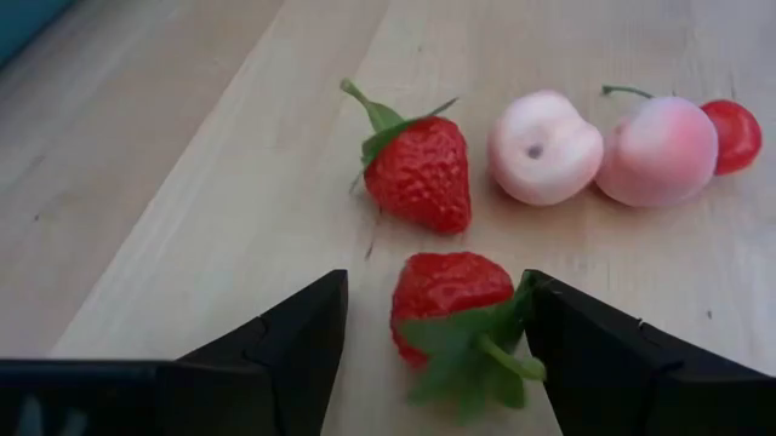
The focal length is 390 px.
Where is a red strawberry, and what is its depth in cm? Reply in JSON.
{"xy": [448, 297], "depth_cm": 9.0}
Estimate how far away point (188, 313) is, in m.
0.109
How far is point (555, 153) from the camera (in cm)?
11.1
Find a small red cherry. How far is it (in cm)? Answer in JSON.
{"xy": [731, 133], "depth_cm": 12.4}
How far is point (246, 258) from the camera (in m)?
0.118
